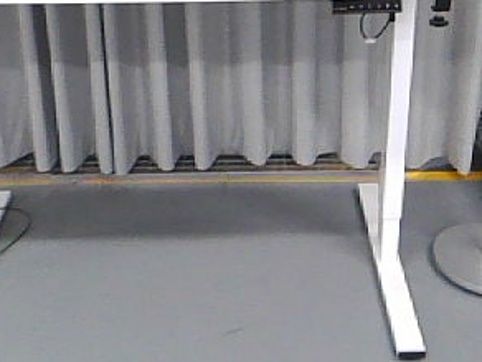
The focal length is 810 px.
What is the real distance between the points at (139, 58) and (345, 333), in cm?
97.9
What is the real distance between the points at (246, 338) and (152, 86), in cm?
81.6
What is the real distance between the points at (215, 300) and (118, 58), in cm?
71.5
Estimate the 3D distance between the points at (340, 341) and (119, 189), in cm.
89.5
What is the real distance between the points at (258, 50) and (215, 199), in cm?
44.1
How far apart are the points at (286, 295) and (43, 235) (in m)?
0.725
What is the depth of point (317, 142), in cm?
246.2
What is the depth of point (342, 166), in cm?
250.0
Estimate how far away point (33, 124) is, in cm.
243.8
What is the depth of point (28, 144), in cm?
248.5
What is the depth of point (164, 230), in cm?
219.4
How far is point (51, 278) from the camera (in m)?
2.062
